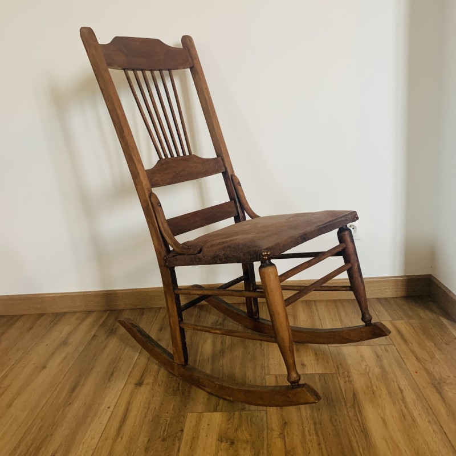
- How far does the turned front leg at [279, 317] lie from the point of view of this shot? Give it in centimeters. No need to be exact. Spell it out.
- One hundred fifty-six centimetres
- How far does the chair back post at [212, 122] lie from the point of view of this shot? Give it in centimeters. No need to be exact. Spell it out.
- One hundred ninety-six centimetres
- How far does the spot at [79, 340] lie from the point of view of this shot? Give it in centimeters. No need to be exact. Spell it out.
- Two hundred ten centimetres
